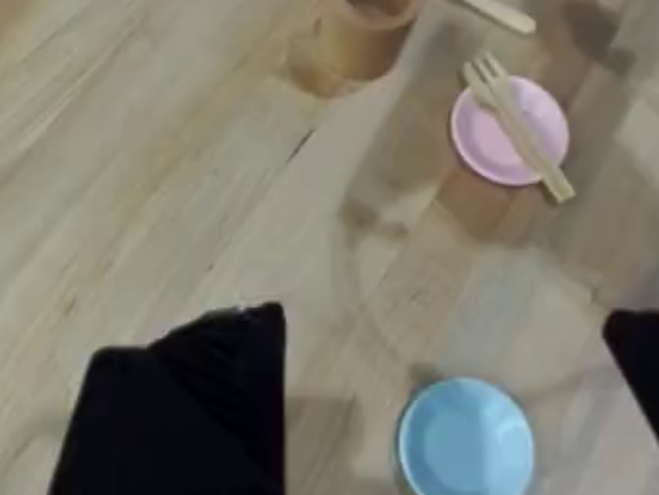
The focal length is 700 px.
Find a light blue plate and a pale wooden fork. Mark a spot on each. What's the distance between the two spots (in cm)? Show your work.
Light blue plate: at (462, 434), depth ≈ 41.2 cm
Pale wooden fork: at (489, 78), depth ≈ 46.7 cm
Gap across the image ≈ 22.6 cm
Depth gap = 46.7 - 41.2 = 5.5 cm
Distance = sqrt(gap across the image^2 + depth gap^2) = sqrt(22.6^2 + 5.5^2) = 23.3 cm
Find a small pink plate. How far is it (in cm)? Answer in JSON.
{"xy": [480, 140], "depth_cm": 46.6}
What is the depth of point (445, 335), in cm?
43.2
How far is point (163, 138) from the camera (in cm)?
45.0
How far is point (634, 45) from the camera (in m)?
0.50
